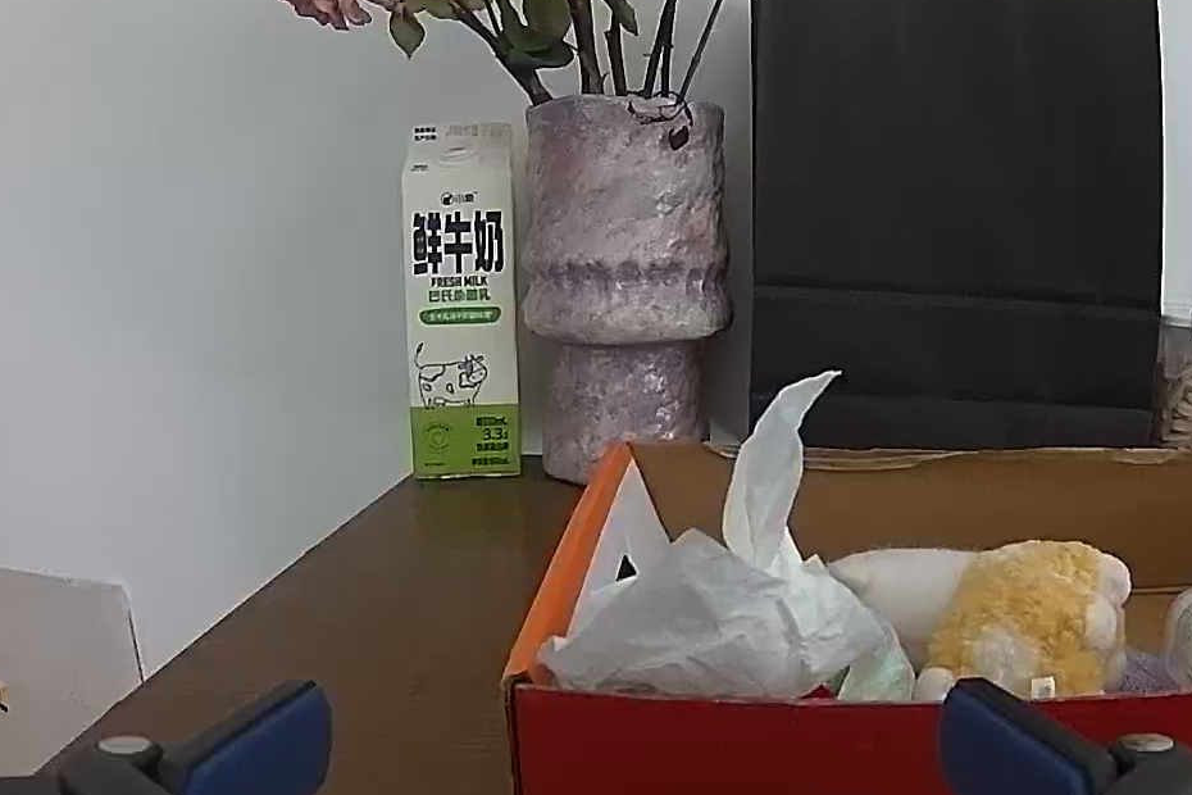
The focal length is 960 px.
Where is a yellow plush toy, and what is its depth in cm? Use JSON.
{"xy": [1031, 619], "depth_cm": 25.4}
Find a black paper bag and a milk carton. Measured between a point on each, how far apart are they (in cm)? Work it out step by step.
Black paper bag: at (954, 209), depth ≈ 54.4 cm
Milk carton: at (463, 312), depth ≈ 61.3 cm
Offset in the image plane ≈ 30.9 cm
Depth offset = 61.3 - 54.4 = 6.9 cm
Distance = √(offset in the image plane² + depth offset²) = √(30.9² + 6.9²) = 31.7 cm
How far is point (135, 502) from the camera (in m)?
0.802
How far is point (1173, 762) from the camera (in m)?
0.086
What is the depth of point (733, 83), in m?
0.631
